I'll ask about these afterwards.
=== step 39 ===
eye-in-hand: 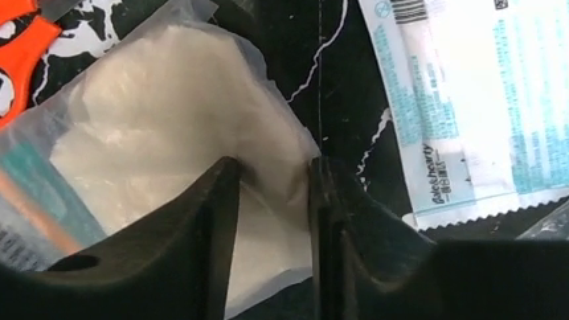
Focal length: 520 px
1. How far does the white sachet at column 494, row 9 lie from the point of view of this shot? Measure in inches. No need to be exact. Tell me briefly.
I'd say 5 inches.
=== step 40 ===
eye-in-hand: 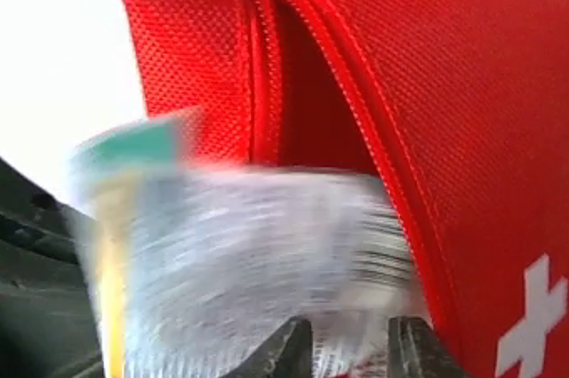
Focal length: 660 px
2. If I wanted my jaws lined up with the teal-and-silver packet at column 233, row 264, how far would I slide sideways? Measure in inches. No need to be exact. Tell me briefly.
Approximately 1 inch left.
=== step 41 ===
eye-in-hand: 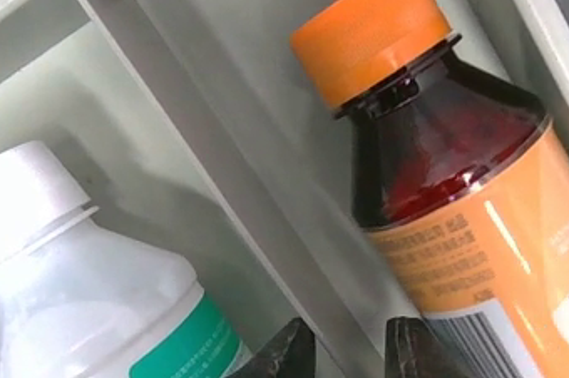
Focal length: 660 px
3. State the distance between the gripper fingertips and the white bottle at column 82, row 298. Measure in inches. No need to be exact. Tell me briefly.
The fingertips are 2 inches from the white bottle at column 82, row 298.
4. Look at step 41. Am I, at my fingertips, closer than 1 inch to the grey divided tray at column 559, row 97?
No
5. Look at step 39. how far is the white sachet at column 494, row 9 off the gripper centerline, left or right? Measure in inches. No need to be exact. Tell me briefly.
Best guess: 2 inches right.
